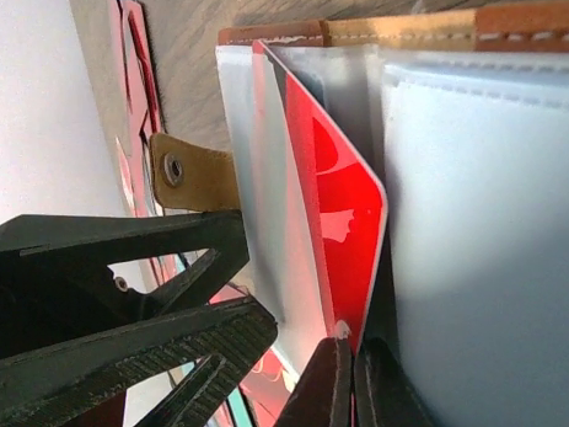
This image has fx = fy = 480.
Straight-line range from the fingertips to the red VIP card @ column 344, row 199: 3.8 cm.
